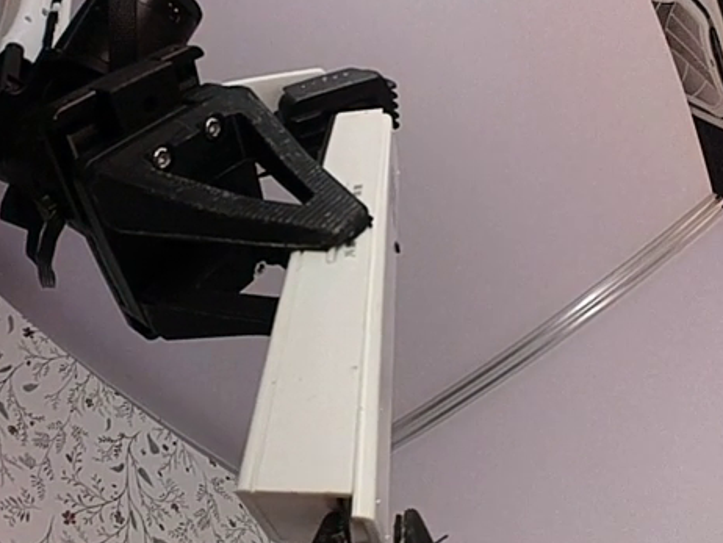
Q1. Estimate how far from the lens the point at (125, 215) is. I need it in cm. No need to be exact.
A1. Roughly 14cm

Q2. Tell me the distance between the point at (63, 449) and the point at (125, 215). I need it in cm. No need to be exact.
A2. Roughly 54cm

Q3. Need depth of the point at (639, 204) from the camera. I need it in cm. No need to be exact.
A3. Roughly 77cm

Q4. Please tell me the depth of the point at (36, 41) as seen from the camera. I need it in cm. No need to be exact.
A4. Roughly 27cm

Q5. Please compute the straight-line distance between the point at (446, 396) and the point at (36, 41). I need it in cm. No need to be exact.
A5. Roughly 80cm

